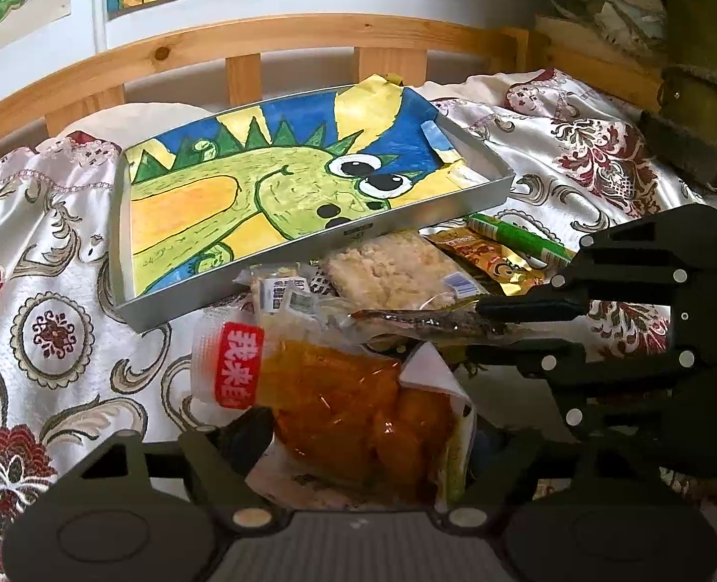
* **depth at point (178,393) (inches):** 7.3
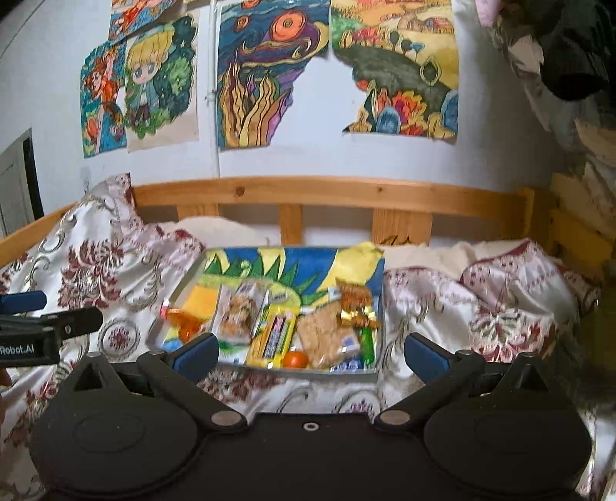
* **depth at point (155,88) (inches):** 21.8
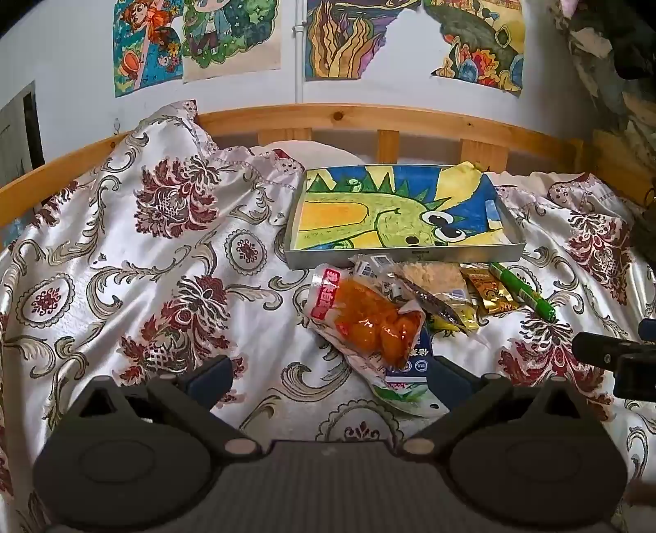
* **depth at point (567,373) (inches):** 8.6
